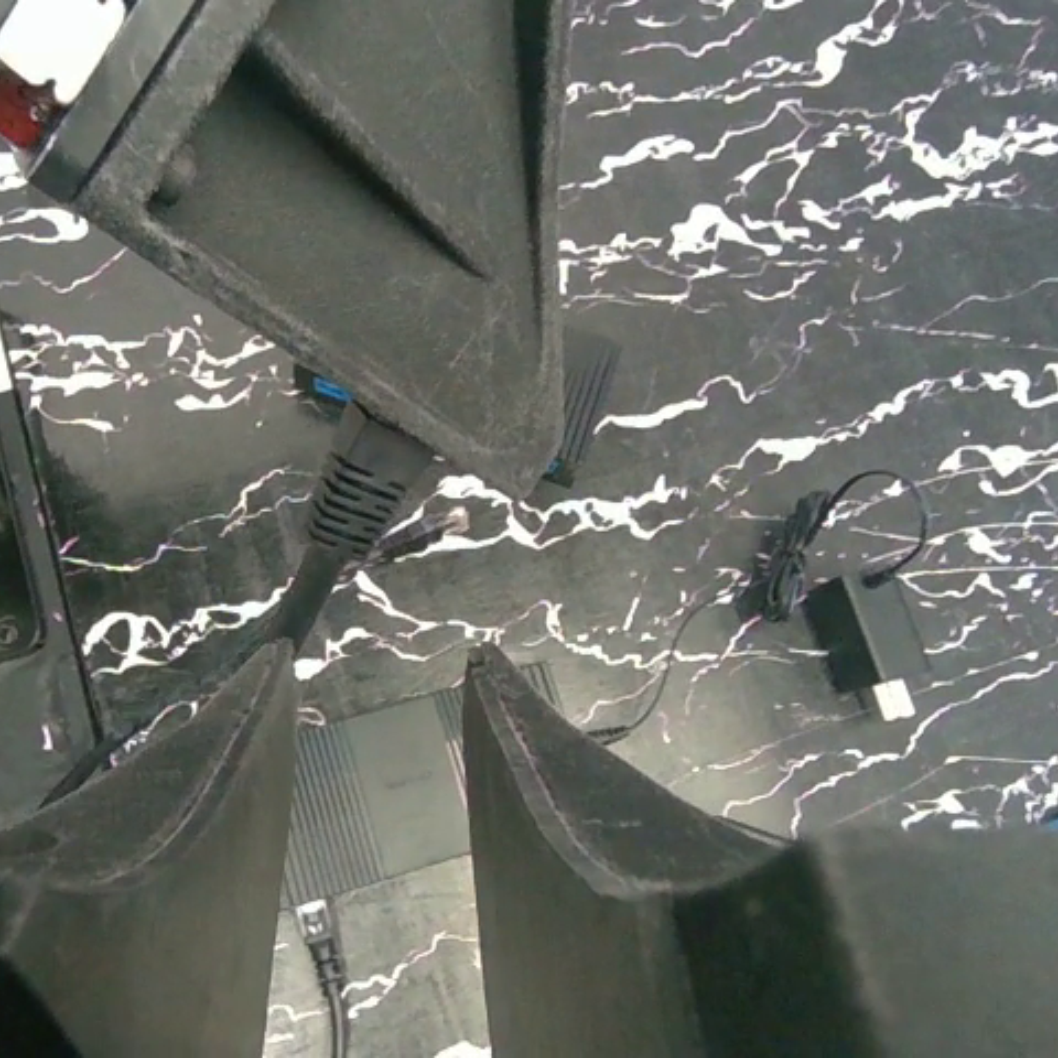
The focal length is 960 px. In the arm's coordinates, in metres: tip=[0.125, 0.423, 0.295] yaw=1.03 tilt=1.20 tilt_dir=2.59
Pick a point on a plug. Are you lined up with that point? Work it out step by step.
Plug: at (858, 616)
Where the gripper would land if lowered vertically: (342, 782)
Gap right in the picture ≈ 0.219 m
Gap up in the picture ≈ 0.066 m
Picture right, in the arm's axes = (cos(yaw), sin(yaw)) = (cos(1.03), sin(1.03)) = (0.515, 0.857)
Picture up, in the arm's axes = (-sin(yaw), cos(yaw)) = (-0.857, 0.515)
Move = gap right * picture right + gap up * picture up = 0.219 * (0.515, 0.857) + 0.066 * (-0.857, 0.515) = (0.056, 0.222) m
New position = tip + move = (0.125, 0.423) + (0.056, 0.222) = (0.181, 0.645) m
Length of the move = sqrt(0.056^2 + 0.222^2) = 0.229 m
Lined up (within 0.02 m)? 0.229 >= 0.02, so no
